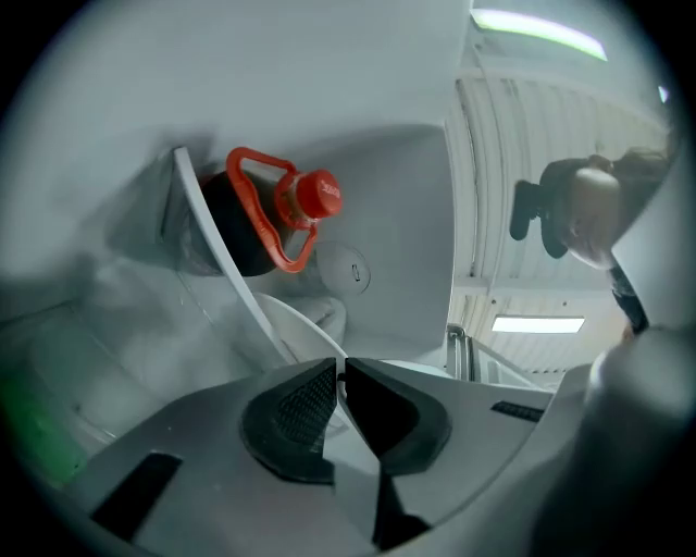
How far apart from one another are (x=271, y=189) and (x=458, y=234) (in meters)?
1.763

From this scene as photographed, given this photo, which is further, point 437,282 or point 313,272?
point 313,272

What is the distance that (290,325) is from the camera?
129 millimetres

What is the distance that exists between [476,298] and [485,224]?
2.851 ft

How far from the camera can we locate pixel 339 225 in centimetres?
27.6

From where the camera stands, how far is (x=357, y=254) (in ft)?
0.956

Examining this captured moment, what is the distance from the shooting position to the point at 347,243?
0.947 ft

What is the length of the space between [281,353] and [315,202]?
12.0 centimetres

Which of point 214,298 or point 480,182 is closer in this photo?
point 214,298

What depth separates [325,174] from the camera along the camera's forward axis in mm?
89

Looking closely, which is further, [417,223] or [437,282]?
[437,282]

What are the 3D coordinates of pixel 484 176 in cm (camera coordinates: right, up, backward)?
(116.9, 85.7, -101.2)

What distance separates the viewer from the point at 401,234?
0.244 meters

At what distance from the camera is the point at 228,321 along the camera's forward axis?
12.16 inches

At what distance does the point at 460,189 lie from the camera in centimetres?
117.2

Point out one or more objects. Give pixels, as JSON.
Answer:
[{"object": "thin white plate", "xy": [310, 326]}]

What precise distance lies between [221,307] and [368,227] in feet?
1.105

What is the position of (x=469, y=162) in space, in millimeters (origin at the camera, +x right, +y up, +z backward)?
(1029, 966, -1013)
